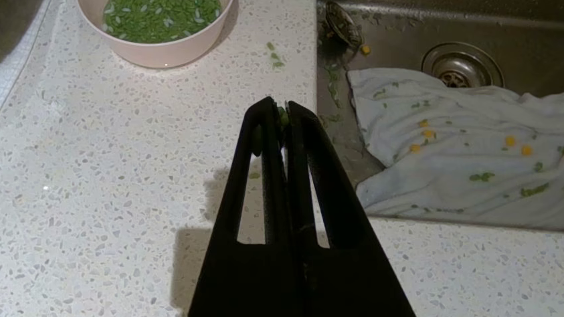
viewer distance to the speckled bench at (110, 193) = 0.305 metres
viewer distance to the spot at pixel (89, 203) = 0.301 metres
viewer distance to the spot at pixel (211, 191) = 0.311 metres
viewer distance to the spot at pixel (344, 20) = 0.611 metres
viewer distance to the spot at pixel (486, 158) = 0.550 metres
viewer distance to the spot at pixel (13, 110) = 0.322 metres
